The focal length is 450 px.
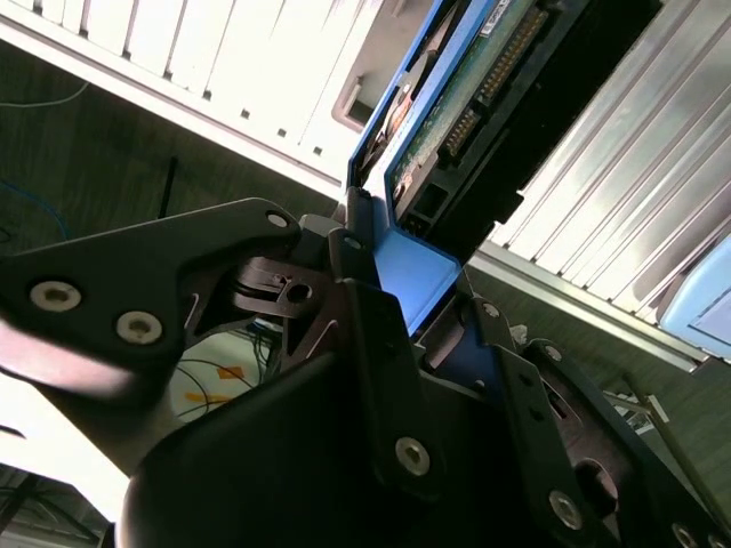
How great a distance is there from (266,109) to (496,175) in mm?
377

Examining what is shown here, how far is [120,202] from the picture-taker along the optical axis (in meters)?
1.39

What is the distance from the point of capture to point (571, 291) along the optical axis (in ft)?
1.80

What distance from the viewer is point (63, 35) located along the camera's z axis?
1.362ft

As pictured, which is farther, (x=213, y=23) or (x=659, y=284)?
(x=659, y=284)

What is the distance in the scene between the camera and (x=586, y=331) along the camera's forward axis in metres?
1.60

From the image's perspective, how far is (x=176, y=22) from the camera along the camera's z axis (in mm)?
409

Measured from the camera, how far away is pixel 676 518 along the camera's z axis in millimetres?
85

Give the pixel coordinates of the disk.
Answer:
(456, 103)

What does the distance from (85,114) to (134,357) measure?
1485 mm

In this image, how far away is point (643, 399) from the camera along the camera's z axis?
1633 mm

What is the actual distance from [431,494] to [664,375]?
6.657 ft

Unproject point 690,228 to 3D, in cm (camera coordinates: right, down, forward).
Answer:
(36.8, -4.8, 50.5)

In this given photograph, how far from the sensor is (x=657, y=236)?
0.51 meters

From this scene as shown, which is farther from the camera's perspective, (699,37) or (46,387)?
(699,37)

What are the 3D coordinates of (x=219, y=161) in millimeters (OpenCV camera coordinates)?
(-421, -320, 1310)

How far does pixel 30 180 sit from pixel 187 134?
54.8 cm

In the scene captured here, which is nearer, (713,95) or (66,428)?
(66,428)
